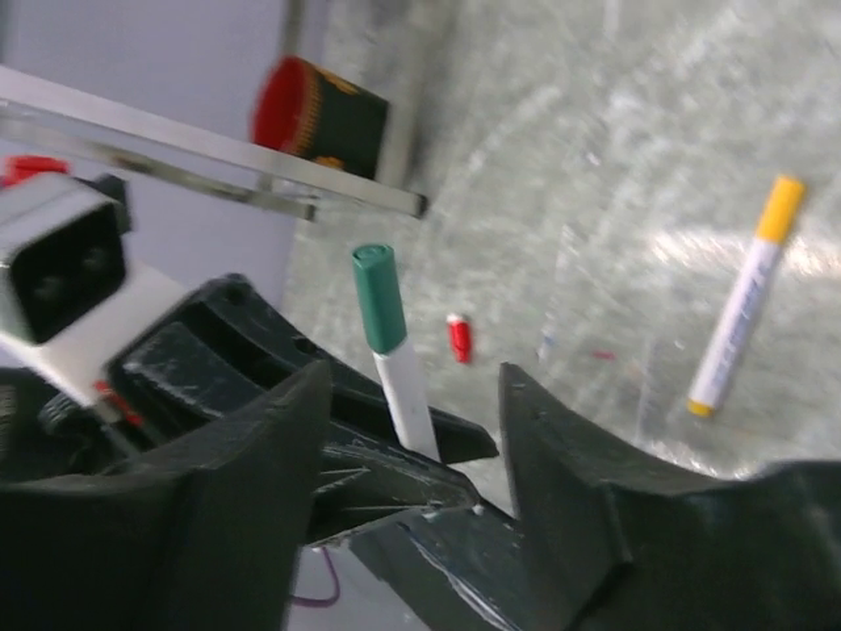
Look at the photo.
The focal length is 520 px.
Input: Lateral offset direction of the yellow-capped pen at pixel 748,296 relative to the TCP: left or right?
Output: I'm going with right.
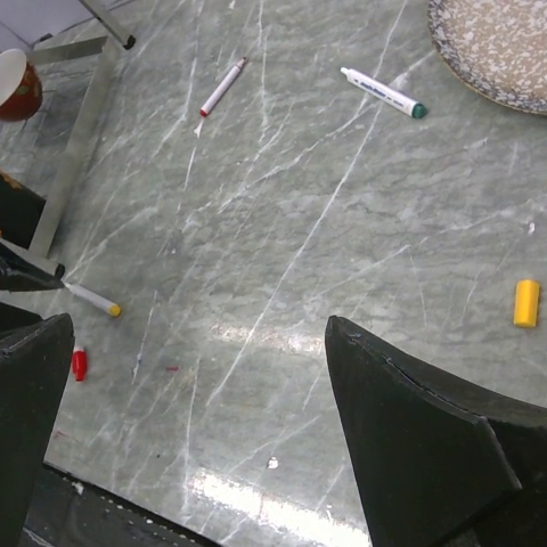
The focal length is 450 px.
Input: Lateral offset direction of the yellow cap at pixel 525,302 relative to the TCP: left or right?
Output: I'm going with right.
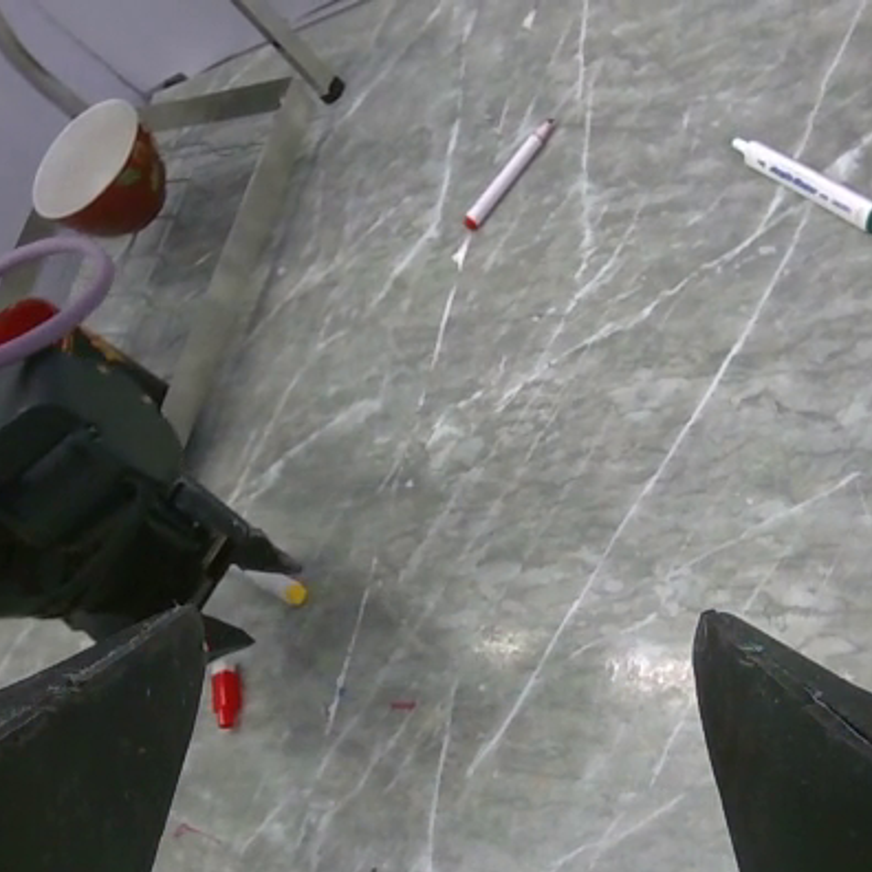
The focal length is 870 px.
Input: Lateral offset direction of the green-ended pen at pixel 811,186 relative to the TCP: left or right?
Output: I'm going with right.
